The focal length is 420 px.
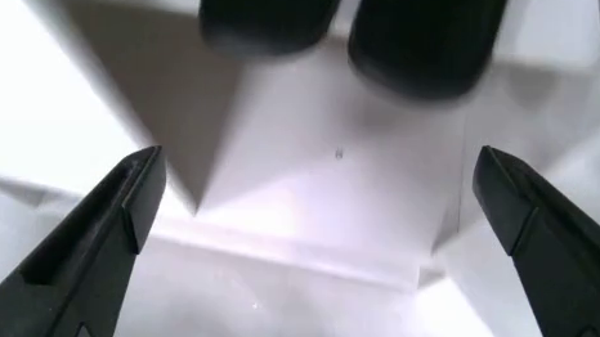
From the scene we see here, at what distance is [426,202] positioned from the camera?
41.2cm

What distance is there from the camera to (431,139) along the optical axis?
42.9cm

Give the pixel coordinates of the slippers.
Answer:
[428,21]

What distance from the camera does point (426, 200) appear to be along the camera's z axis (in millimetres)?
412

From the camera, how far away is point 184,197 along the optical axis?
0.428 metres
